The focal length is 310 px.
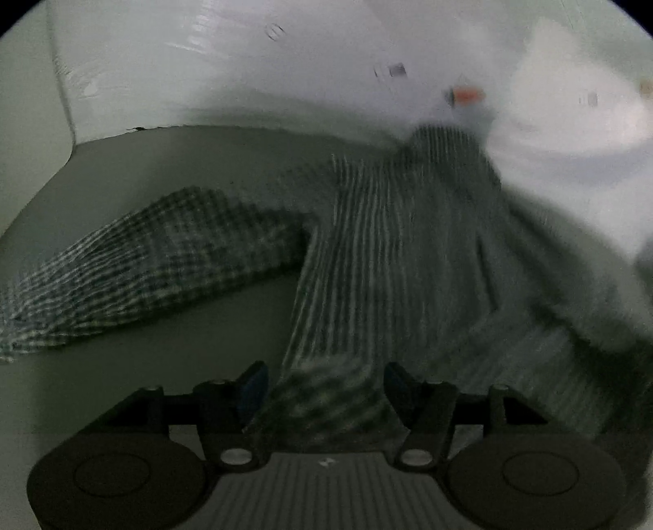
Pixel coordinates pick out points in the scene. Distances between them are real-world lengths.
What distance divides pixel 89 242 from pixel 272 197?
217mm

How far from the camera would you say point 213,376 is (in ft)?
0.69

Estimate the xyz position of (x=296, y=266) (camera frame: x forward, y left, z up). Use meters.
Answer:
(0.285, 0.026, 0.027)

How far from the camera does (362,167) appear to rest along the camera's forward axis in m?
0.40

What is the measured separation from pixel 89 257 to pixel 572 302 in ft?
1.83

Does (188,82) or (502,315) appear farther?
(188,82)

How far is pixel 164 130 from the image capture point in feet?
1.43

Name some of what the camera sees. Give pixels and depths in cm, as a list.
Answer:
- pale desk (172, 171): 35.6 cm
- checked shirt (392, 245): 31.1 cm

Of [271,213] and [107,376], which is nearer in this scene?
[107,376]

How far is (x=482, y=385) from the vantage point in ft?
0.74

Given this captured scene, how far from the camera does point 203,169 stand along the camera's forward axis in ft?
1.20

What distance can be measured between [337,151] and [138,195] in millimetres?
301

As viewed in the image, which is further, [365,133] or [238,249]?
[365,133]

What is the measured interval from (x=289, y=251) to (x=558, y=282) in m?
0.33

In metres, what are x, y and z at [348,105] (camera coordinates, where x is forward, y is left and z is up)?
(0.428, -0.040, 0.308)

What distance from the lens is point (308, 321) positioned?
24.9cm

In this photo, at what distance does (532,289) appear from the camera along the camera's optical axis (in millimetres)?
305

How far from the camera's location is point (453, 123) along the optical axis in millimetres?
426
